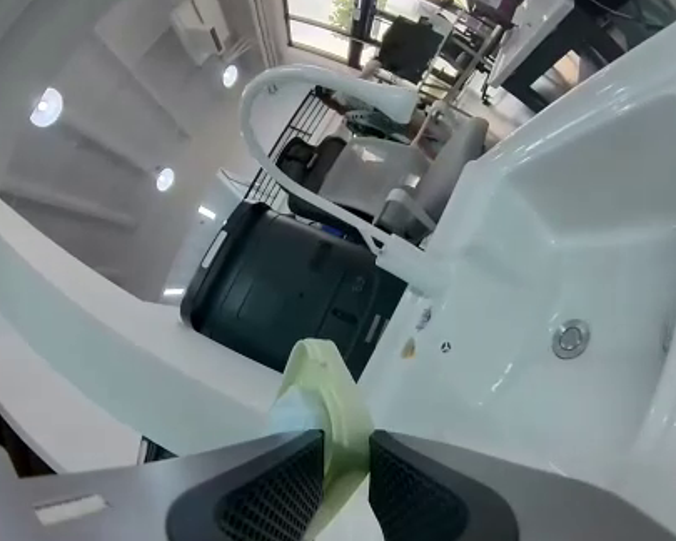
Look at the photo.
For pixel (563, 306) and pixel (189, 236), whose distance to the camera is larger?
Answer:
pixel (189, 236)
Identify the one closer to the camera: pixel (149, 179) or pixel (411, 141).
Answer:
pixel (411, 141)
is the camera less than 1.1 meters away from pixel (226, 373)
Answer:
yes
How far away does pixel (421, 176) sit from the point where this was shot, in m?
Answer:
1.18
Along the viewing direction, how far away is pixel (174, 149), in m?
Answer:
5.14
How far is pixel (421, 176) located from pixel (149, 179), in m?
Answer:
6.17
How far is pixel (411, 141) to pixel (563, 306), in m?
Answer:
1.32
